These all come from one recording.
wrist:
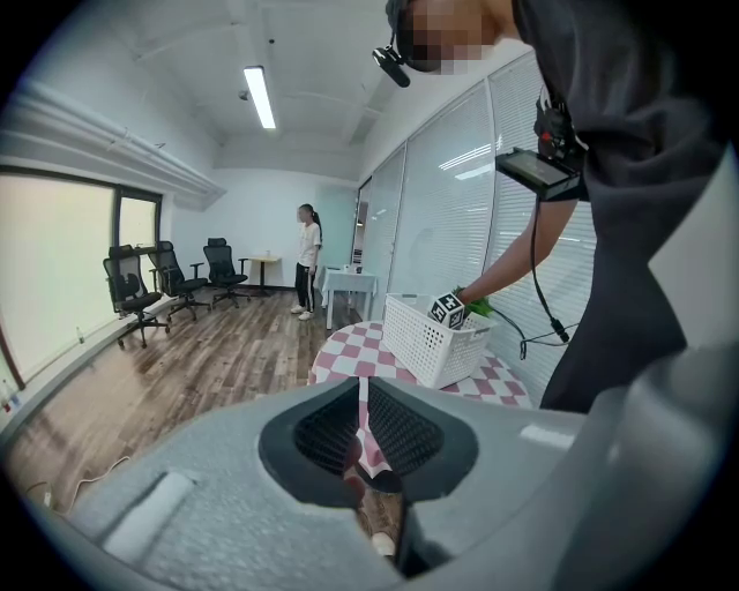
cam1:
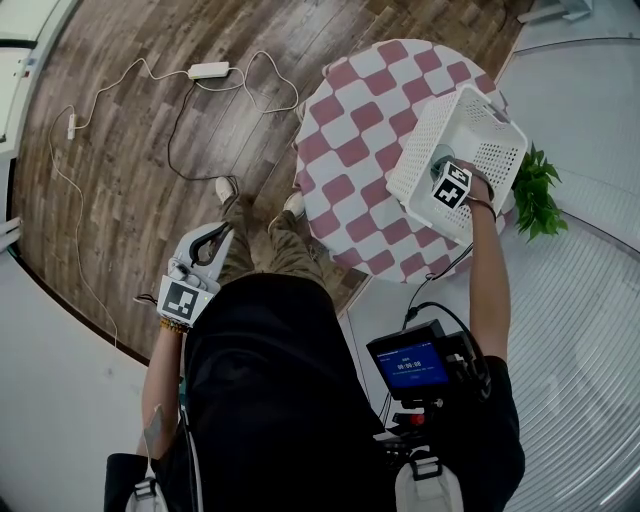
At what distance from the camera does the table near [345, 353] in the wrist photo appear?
0.62 m
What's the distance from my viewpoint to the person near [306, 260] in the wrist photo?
2.44 m
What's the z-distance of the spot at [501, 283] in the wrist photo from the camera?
0.38 m
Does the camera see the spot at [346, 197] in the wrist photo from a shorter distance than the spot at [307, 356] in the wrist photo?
no
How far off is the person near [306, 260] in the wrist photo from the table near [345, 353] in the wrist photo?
2.11 m
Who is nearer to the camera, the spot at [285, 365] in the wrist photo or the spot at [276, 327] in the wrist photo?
the spot at [285, 365] in the wrist photo
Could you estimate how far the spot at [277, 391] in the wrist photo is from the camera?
1.15 m
